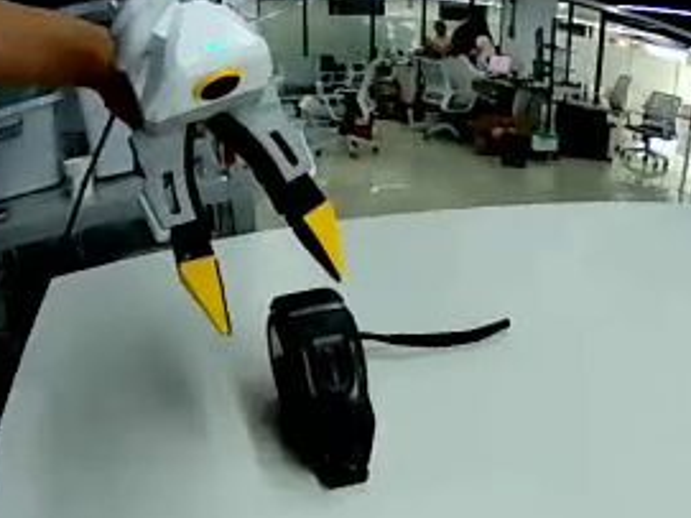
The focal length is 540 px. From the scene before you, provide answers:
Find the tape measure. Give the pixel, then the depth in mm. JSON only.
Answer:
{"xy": [322, 384], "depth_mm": 279}

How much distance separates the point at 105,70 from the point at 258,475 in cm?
28.1

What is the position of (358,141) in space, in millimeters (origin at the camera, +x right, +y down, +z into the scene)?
(99, -1020, 4592)

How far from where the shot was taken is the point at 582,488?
10.45 inches

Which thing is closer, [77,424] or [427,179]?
[77,424]

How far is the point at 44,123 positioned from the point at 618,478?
1313 millimetres

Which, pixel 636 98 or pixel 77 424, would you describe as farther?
pixel 636 98

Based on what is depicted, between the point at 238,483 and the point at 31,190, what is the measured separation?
1188 mm

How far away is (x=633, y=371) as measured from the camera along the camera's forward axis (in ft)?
1.229

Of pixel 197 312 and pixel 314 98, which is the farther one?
pixel 314 98

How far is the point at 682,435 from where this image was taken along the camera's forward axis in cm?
30.2

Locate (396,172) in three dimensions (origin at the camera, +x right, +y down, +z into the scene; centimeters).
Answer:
(36.8, -65.4, 398.6)

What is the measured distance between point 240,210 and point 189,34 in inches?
33.40

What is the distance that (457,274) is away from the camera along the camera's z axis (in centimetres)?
54.0

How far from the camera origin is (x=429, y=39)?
5810 millimetres

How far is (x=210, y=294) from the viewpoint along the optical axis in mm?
325

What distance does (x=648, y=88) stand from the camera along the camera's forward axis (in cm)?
526.2

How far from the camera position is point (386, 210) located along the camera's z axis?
123.55 inches
